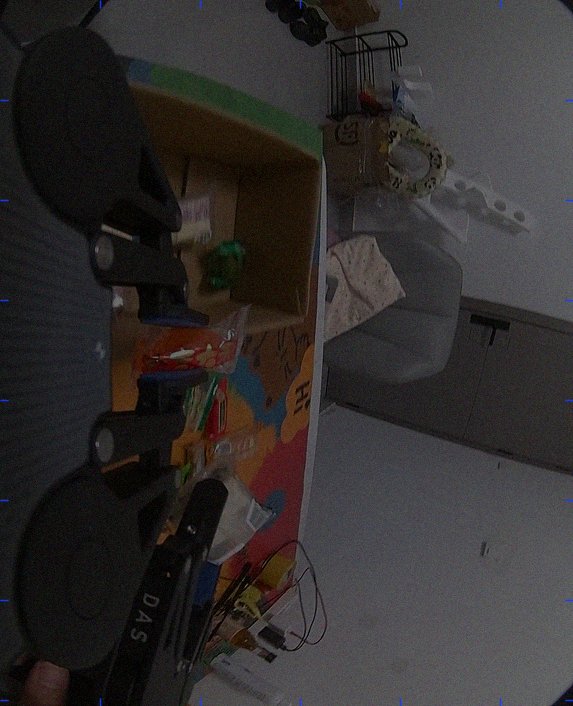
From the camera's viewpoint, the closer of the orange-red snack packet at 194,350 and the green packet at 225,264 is the orange-red snack packet.
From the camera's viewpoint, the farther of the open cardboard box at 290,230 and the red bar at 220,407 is the red bar.
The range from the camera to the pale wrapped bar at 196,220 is 0.245 metres.
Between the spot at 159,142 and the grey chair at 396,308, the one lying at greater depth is the grey chair at 396,308.
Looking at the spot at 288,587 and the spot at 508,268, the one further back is the spot at 508,268.
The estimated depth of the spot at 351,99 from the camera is 1.502 metres.
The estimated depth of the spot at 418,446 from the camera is 1.712 metres.
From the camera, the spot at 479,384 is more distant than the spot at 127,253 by 1.532 metres.
